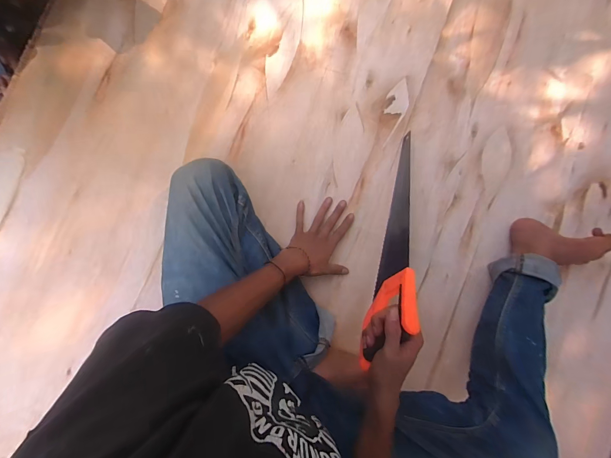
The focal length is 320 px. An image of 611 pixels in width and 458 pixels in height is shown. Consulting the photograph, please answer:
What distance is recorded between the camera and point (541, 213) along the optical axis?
71.9cm

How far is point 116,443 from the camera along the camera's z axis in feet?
0.63

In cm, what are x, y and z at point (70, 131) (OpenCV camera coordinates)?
(-42.6, -17.7, 58.2)

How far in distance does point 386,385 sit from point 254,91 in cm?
56.8

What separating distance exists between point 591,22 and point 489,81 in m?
0.33

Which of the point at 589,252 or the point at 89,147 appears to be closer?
the point at 89,147

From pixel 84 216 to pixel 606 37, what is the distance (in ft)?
4.06

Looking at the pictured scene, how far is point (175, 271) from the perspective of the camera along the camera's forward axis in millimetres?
503

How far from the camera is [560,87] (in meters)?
0.75

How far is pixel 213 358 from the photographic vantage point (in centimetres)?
36.6

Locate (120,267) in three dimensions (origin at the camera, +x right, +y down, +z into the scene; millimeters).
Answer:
(-344, 72, 596)

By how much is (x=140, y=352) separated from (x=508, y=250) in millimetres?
719

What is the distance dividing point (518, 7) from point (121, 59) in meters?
0.89

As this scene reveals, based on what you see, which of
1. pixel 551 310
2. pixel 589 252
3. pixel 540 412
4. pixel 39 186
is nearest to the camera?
pixel 540 412

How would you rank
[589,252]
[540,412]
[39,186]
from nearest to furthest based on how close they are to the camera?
[540,412] → [39,186] → [589,252]

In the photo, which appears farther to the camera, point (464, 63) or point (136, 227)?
point (464, 63)

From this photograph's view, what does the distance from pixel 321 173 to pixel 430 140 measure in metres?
0.25

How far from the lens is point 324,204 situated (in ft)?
2.13

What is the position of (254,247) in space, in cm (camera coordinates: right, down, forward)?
(-8.7, 3.1, 54.5)

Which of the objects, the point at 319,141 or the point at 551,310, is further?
the point at 551,310

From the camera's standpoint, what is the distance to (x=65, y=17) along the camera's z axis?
583 millimetres

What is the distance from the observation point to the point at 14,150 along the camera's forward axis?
56.3 cm

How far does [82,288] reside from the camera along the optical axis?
586 mm
